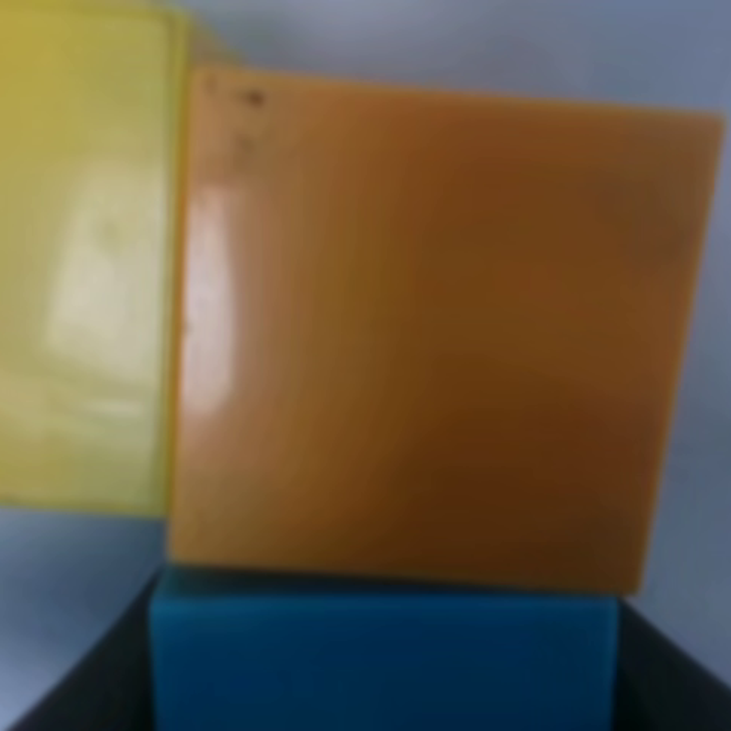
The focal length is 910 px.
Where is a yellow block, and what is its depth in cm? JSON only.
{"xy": [11, 130], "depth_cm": 7.6}
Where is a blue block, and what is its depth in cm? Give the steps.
Position in the image: (252, 654)
Opposite edges: (153, 649), (614, 649)
Size in the image = 614 - 153 = 461 px
True size ≈ 4.2 cm
Depth = focal length × true size / size in the image = 910 × 4.2 / 461 = 8.3 cm
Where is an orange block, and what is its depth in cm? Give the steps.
Position in the image: (437, 300)
Opposite edges: (185, 314), (680, 355)
Size in the image = √((680 - 185)² + (355 - 314)²) = 497 px
True size ≈ 4.2 cm
Depth = focal length × true size / size in the image = 910 × 4.2 / 497 = 7.7 cm
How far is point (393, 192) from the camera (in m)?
0.074
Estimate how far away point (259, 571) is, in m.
0.087
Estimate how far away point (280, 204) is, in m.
0.075
